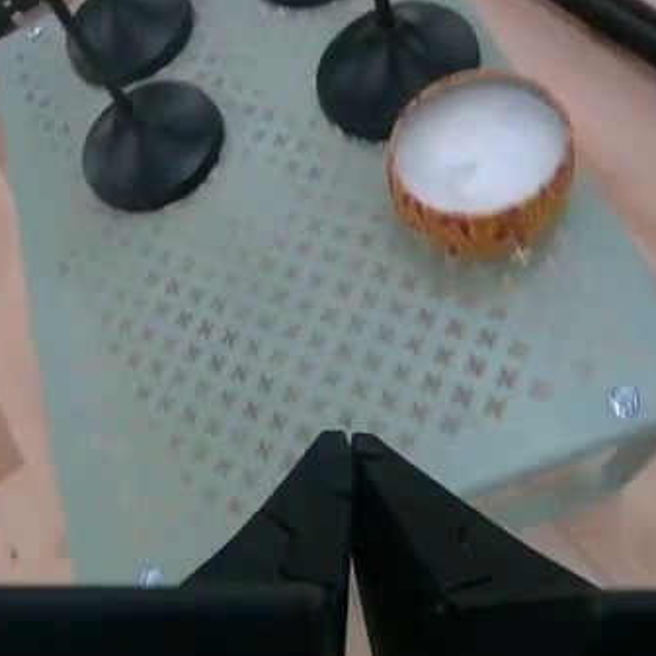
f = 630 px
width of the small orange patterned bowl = 6 cm
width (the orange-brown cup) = 6 cm
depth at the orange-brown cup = 21 cm
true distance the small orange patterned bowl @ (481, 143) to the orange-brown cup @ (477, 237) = 3 cm
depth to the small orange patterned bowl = 22 cm
